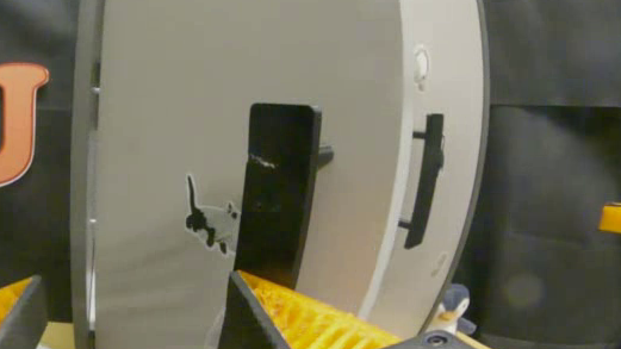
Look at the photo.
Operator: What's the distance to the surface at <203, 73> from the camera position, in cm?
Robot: Estimated at 21.6 cm.
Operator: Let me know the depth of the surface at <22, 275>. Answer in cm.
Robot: It's 72.8 cm away.
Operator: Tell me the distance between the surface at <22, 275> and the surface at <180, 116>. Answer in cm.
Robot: I get 85.8 cm.
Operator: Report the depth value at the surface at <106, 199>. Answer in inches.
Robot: I'd say 11.2 in.
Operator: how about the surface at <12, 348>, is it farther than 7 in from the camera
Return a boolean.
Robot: false
